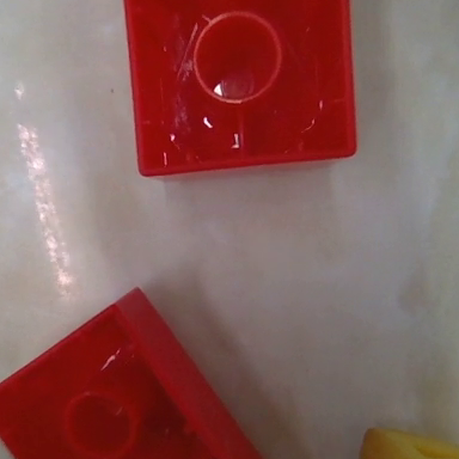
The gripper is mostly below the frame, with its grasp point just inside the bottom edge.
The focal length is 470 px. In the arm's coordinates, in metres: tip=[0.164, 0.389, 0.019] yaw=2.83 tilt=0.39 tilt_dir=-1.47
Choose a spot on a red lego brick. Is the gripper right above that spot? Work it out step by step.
Red lego brick: pixel (112, 421)
Spot straight below the gripper: (175, 454)
Gap right in the image ≈ -0.009 m
Gap up in the image ≈ 0.012 m
Image right, in the arm's axes = (cos(yaw), sin(yaw)) = (cos(2.83), sin(2.83)) = (-0.952, 0.307)
Image up, in the arm's axes = (-sin(yaw), cos(yaw)) = (-0.307, -0.952)
Move = gap right · image right + gap up · image up = -0.009 · (-0.952, 0.307) + 0.012 · (-0.307, -0.952) = (0.005, -0.014) m
Goal = tip + move = (0.164, 0.389) + (0.005, -0.014) = (0.169, 0.375) m
Distance to move = √(0.005² + (-0.014)²) = 0.015 m
Lined up (within 0.02 m)? 0.015 < 0.02, so yes
